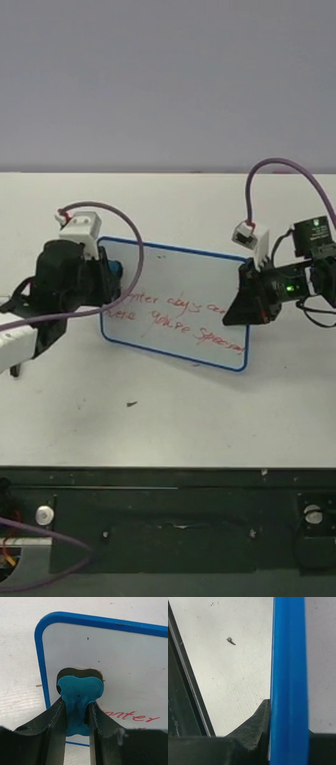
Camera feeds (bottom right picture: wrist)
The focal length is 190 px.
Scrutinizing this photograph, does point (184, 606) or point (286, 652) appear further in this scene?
point (184, 606)

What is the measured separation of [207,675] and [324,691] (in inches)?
9.13

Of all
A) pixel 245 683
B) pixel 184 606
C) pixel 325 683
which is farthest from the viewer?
pixel 184 606

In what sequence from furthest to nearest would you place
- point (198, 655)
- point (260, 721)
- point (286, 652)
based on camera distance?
point (198, 655), point (260, 721), point (286, 652)

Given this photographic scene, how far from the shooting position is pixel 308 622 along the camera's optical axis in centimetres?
27.4

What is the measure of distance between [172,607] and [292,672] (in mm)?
479

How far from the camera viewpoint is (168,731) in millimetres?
454

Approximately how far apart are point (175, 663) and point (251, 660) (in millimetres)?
203

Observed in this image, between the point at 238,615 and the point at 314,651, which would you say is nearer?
the point at 314,651

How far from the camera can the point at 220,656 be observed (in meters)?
0.373

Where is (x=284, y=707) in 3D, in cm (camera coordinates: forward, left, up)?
(5.8, -1.0, -0.8)

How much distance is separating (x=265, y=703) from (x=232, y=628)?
0.823ft

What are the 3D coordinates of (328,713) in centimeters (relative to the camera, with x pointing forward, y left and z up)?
(25.3, -10.6, -4.5)

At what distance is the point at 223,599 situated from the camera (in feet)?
1.229

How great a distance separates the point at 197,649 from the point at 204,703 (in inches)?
4.37

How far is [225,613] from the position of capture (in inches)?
14.58

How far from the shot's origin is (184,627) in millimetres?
440

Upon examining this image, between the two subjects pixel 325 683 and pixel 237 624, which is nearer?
pixel 325 683

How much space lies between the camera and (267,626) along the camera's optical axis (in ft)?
1.034

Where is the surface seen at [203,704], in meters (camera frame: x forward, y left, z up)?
(0.401, 0.096, -0.047)

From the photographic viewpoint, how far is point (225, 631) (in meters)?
0.368

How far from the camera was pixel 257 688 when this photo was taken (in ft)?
1.059

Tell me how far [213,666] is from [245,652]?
8.0cm
